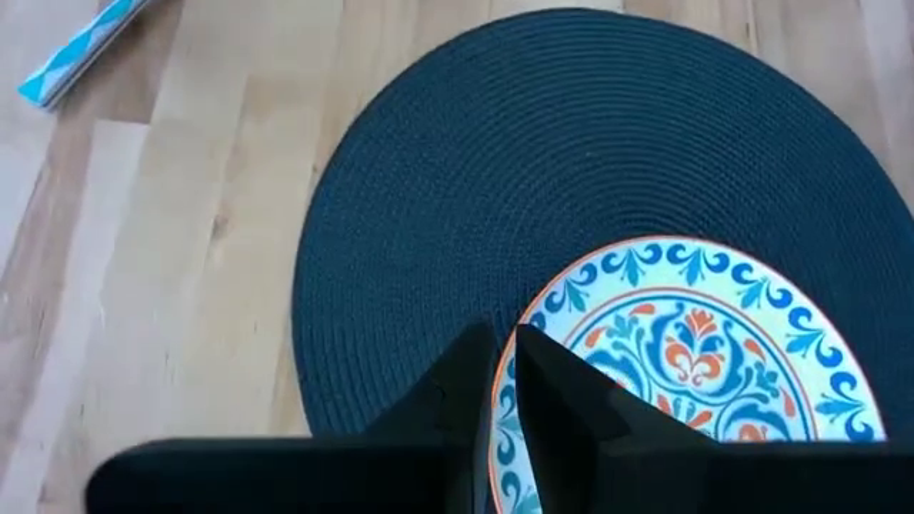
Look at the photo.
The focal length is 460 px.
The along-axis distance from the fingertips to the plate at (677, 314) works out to 5.2 inches.
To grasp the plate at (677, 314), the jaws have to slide right.
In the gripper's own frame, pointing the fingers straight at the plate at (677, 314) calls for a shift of 4.2 inches right and 2.3 inches down.
